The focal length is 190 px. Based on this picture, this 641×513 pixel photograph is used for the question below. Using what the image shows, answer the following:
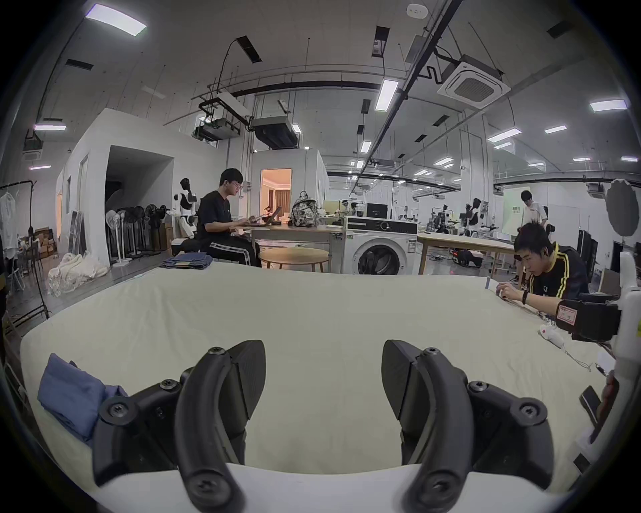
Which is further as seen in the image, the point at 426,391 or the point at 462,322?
the point at 462,322

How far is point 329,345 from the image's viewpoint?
422 millimetres

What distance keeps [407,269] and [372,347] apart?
1.226 meters

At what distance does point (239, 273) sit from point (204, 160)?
568.4cm

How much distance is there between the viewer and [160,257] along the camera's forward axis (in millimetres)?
3106

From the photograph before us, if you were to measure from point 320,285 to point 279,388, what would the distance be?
0.545m

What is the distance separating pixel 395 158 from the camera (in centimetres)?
786.1

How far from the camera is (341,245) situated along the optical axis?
5.293ft

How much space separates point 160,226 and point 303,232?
4.084 meters

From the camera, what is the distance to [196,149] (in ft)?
13.575

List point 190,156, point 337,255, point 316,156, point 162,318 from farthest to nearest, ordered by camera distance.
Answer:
point 316,156, point 190,156, point 337,255, point 162,318

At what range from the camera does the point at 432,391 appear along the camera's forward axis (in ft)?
0.206

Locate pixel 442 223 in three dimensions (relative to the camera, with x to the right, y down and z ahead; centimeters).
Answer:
(429.7, -119.2, 575.9)

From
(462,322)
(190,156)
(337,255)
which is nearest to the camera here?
(462,322)

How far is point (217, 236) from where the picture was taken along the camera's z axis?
5.102 ft

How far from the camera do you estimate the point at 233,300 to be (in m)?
0.598

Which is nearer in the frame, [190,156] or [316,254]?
[316,254]

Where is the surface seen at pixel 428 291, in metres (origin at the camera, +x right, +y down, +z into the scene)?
(0.483, 0.154, 0.756)

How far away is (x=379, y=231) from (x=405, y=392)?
1418 mm

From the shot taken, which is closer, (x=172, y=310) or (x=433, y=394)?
(x=433, y=394)

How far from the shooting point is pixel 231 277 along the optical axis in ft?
2.616

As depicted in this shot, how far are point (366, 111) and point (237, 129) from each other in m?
4.962

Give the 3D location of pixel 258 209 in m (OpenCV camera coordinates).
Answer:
(-2.187, -1.692, 6.364)
